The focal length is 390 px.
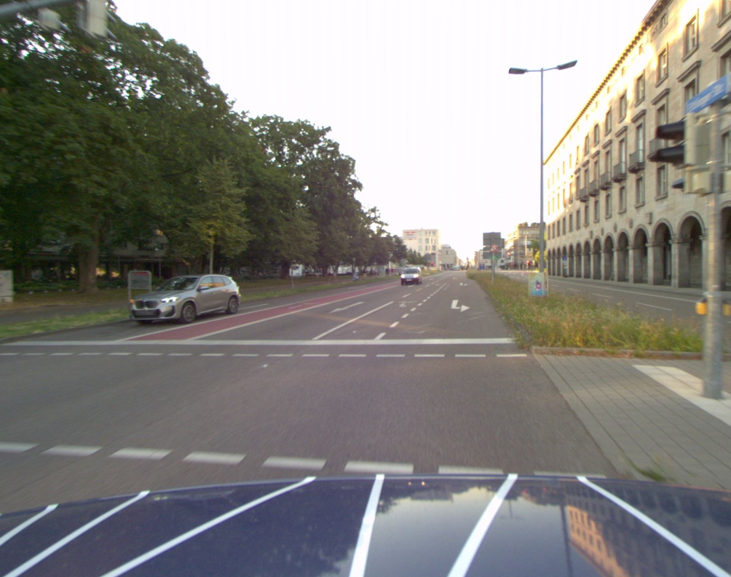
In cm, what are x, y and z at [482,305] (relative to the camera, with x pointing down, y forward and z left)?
(68, 1544, -472)

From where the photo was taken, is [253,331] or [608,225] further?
[608,225]

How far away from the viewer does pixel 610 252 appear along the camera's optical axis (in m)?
39.1

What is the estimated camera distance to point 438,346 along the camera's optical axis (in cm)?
809

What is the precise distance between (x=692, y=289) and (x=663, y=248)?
684 centimetres

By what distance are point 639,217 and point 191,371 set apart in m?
35.9

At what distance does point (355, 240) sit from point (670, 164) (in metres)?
46.0

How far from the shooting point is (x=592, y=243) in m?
43.2

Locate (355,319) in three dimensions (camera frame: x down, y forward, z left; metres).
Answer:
(1.03, 13.45, 0.28)

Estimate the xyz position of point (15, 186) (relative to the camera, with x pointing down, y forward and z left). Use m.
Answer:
(-4.02, 15.92, 13.69)

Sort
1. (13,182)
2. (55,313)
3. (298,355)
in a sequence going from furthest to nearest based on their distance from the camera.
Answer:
(55,313) → (13,182) → (298,355)

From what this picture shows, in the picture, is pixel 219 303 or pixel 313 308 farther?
pixel 313 308

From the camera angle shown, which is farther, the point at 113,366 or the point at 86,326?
the point at 86,326

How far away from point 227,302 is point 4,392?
902 cm

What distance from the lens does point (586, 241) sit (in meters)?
45.6

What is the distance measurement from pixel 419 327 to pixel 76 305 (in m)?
16.9

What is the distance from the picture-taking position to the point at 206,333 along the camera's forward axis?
37.4 ft

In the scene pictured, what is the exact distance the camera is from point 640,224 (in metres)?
31.0

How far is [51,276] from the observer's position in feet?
173

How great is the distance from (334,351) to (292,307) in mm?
10479

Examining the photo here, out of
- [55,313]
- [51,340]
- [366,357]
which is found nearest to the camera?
[366,357]

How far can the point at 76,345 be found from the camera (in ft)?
34.9

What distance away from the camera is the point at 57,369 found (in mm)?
7758
